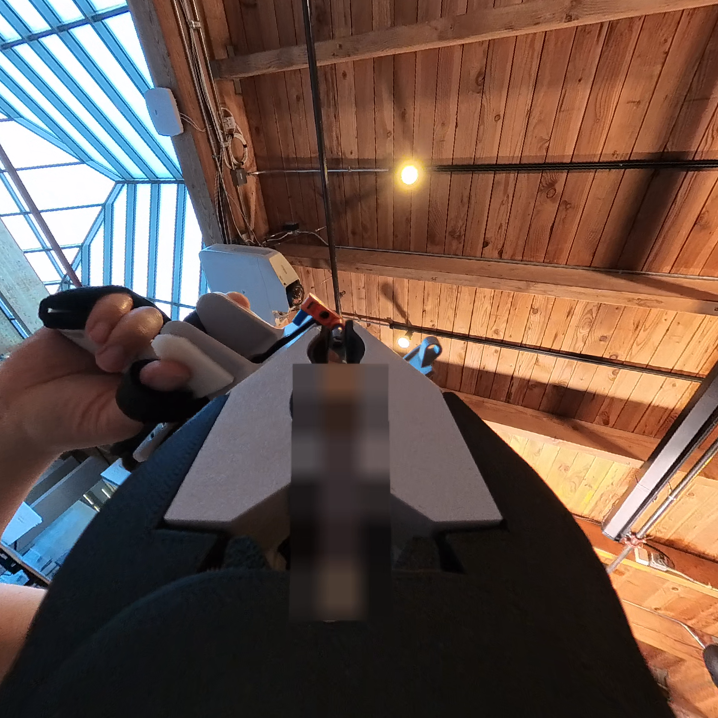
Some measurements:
line length the point at column 578, row 93 to the point at column 444, row 285 (m):
1.28
line length the point at column 152, row 713 to the point at column 557, row 195 (m):
2.59
line length the point at column 370, row 186 to the point at column 689, row 343 (m):
2.31
relative depth the point at column 557, row 195 wrt the point at column 578, row 93 (m):
0.29
farther object (the point at column 444, row 285 | the point at column 152, row 713):
point at column 444, row 285
the point at column 315, row 233 distance from lens (m):
2.88
camera depth of the point at column 689, row 343 (m):
2.30
the point at column 370, row 186 range from camera (m):
2.50
